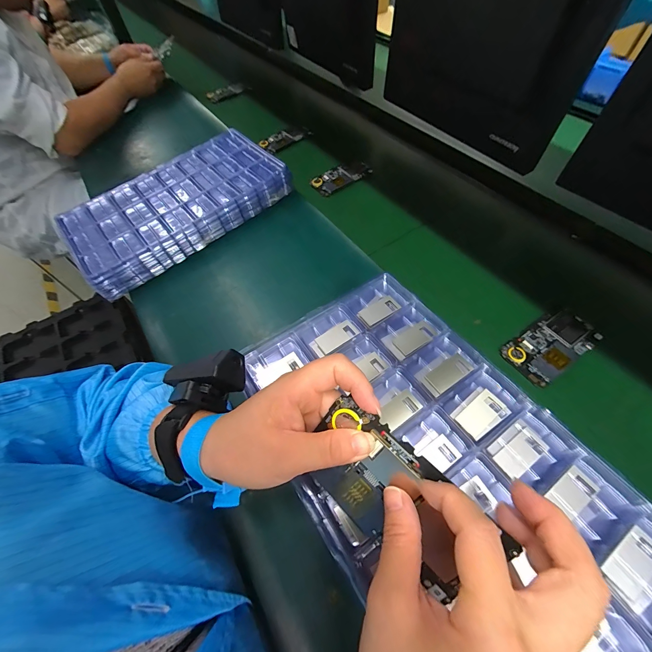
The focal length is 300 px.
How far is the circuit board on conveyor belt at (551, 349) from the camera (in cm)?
40.1
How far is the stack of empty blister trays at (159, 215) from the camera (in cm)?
58.0
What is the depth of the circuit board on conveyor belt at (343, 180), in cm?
63.3
